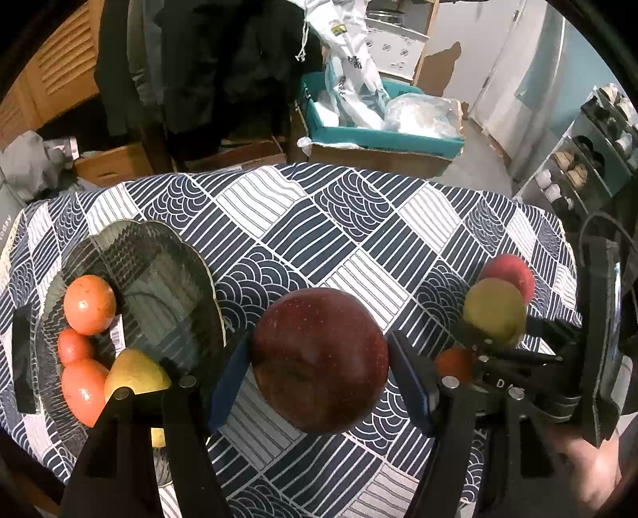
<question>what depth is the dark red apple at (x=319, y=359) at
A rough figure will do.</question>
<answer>approximately 90 mm</answer>
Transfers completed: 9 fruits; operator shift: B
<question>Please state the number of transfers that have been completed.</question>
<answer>9 fruits</answer>
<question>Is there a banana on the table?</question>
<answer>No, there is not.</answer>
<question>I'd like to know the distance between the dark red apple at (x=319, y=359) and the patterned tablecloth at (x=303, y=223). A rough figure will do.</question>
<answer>approximately 166 mm</answer>
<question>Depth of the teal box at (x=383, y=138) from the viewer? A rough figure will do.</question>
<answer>approximately 400 mm</answer>
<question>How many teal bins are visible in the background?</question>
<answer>One teal bin</answer>
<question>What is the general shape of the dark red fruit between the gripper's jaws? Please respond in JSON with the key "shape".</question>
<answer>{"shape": "round"}</answer>
